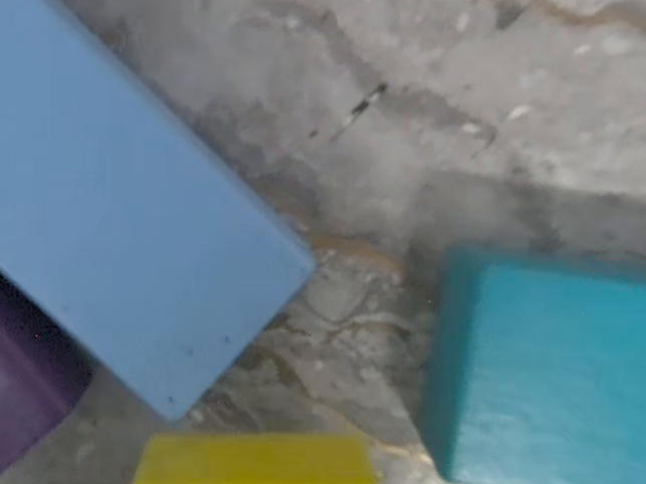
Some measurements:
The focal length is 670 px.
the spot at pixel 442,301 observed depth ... 10.2 centimetres.
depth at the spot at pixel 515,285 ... 8.9 centimetres.
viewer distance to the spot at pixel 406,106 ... 9.9 centimetres.
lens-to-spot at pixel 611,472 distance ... 9.5 centimetres.
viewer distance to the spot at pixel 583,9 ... 9.9 centimetres.
